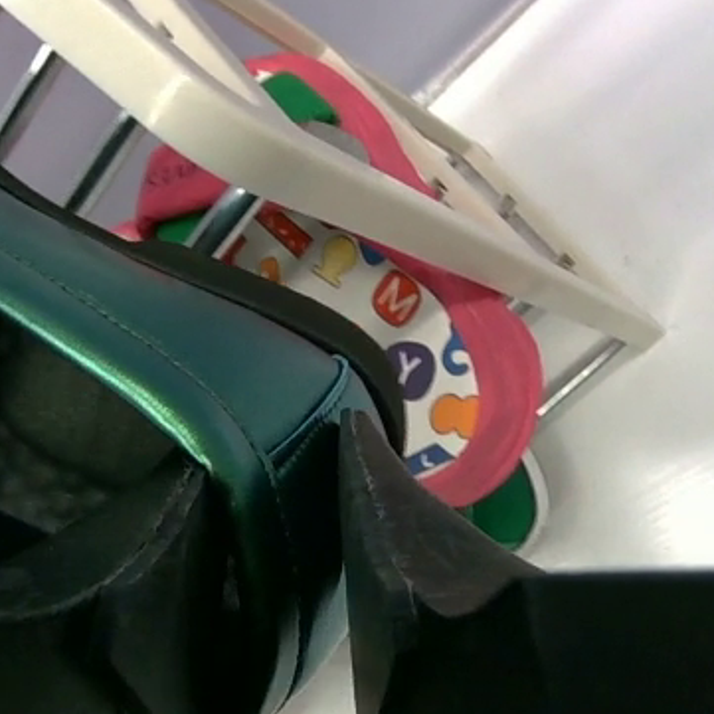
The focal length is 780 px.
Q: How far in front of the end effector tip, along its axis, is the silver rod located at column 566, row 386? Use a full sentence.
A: Moving straight along its axis, the tool tip reaches the level of the silver rod located at column 566, row 386 after 21 centimetres.
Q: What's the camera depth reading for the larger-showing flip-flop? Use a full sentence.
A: The depth of the larger-showing flip-flop is 30 centimetres.
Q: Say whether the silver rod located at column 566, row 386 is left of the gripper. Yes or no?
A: No.
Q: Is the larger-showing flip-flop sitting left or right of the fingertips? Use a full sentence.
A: From the hand's current position, the larger-showing flip-flop is to the right.
